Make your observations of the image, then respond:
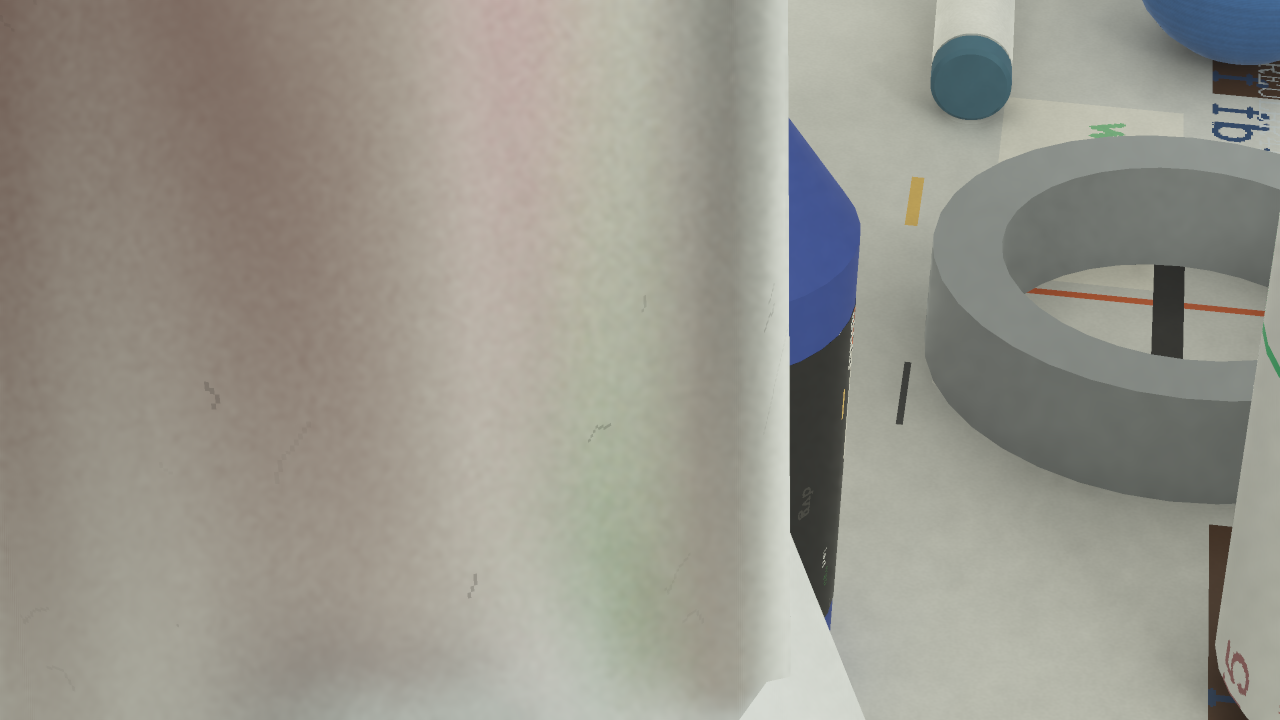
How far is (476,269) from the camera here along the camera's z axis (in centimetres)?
28.1

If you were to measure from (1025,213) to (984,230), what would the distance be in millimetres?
16

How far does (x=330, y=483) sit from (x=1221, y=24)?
560mm

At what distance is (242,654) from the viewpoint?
11.79 inches

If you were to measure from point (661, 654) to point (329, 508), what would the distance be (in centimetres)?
3.9

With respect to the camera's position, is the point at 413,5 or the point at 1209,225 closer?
the point at 413,5

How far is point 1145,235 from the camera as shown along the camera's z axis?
0.762m

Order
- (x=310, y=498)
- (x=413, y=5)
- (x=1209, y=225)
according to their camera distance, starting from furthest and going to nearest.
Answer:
1. (x=1209, y=225)
2. (x=310, y=498)
3. (x=413, y=5)

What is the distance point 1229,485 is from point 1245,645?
72 millimetres

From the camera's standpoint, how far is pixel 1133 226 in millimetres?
760

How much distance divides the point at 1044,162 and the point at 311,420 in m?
0.483

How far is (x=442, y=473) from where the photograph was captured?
0.290m

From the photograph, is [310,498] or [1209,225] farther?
[1209,225]

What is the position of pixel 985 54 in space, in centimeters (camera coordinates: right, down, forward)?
(7.9, -7.0, 80.7)

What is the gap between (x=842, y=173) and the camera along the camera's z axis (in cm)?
79.5

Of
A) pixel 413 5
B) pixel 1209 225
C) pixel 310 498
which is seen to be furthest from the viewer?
pixel 1209 225

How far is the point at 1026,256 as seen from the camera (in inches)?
29.45

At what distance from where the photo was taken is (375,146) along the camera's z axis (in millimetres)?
272

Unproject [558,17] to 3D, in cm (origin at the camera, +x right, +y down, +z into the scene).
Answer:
(-0.6, -2.6, 27.2)

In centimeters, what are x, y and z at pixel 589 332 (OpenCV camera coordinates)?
(-0.4, -0.2, 28.9)

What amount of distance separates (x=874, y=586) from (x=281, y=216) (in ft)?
1.309

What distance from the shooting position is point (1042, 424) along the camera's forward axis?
694 millimetres
